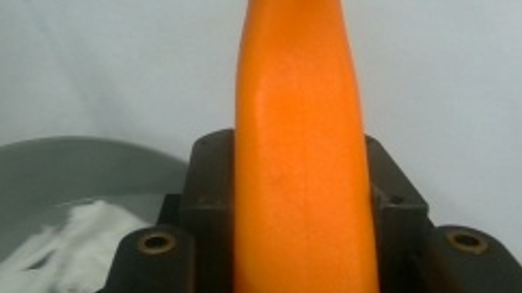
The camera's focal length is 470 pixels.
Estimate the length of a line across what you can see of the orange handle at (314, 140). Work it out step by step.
Real size ≈ 2.3 cm
Edges: (237, 143), (364, 139)
Apparent size = √((364 - 237)² + (143 - 139)²) = 127 px
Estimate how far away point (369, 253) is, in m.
0.075
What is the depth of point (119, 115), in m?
0.265
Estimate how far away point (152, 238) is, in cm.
7.4
